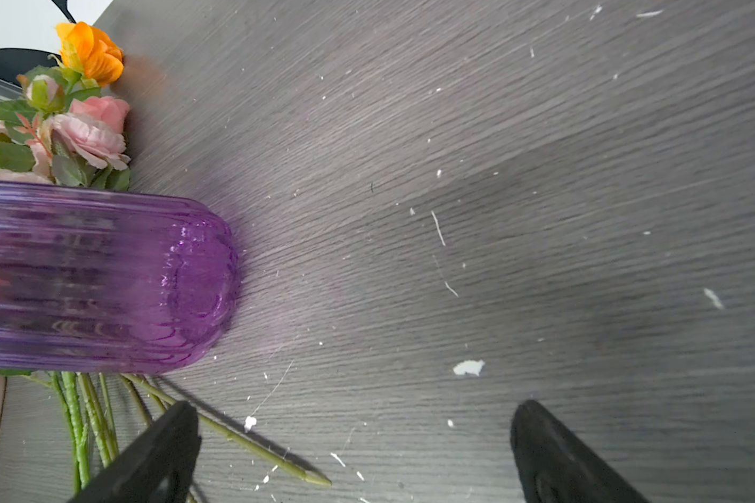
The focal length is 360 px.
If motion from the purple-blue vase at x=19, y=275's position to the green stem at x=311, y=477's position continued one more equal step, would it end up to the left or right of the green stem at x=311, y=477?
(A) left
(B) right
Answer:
B
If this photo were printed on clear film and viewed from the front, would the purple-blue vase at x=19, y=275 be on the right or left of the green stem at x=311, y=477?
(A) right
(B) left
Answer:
B
